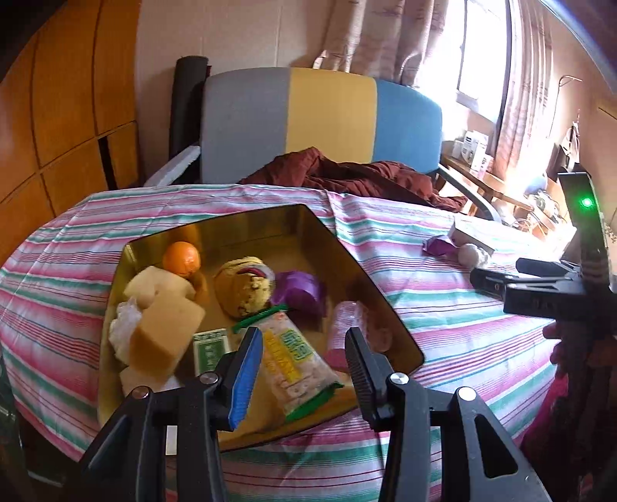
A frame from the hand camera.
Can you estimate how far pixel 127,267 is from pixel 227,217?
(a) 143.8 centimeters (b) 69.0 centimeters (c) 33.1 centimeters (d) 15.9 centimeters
d
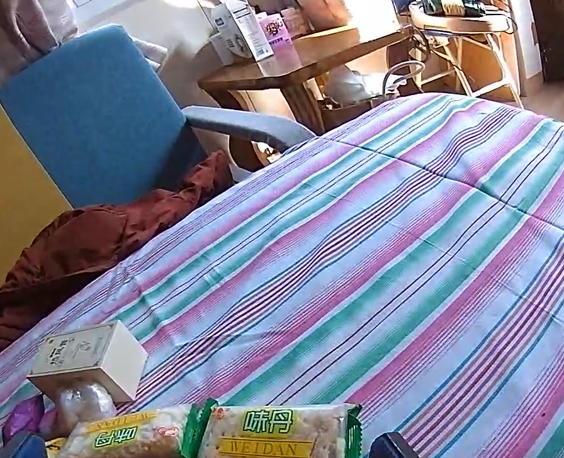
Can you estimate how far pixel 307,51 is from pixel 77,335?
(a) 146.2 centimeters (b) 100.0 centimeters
b
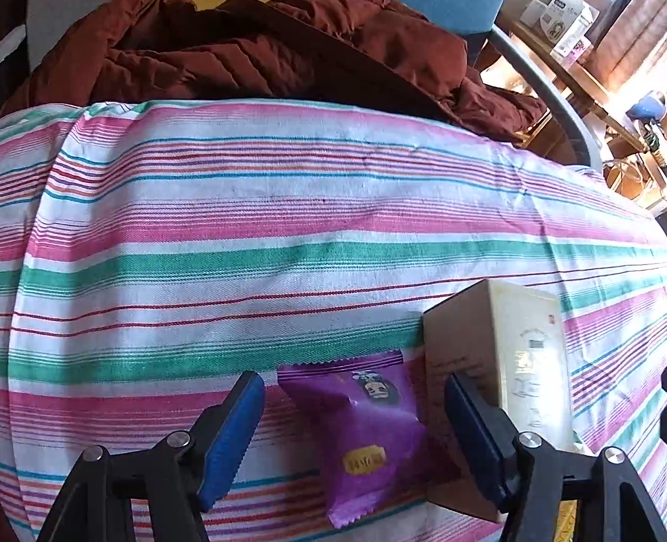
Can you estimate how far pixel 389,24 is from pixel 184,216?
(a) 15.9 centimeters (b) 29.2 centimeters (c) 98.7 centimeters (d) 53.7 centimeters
b
